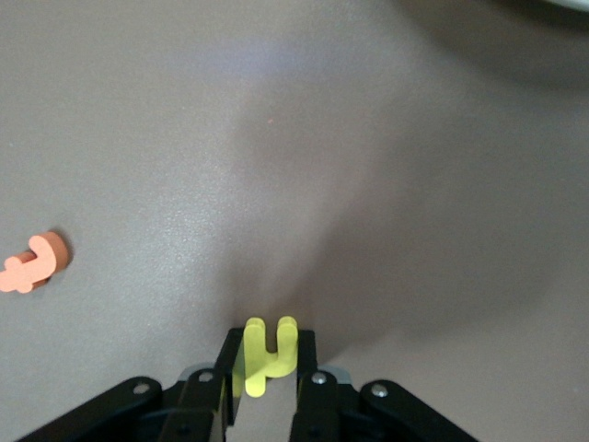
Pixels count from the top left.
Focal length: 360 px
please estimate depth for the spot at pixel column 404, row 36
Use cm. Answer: I'd say 13.4 cm.
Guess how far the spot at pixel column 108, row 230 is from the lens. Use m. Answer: 0.152 m.
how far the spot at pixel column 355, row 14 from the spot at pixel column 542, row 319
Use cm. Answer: About 14.5 cm.
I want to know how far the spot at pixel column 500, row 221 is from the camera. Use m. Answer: Maybe 0.143 m.
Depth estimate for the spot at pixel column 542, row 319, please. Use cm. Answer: I'd say 14.8 cm.
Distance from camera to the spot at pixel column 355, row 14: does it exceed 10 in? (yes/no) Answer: No.
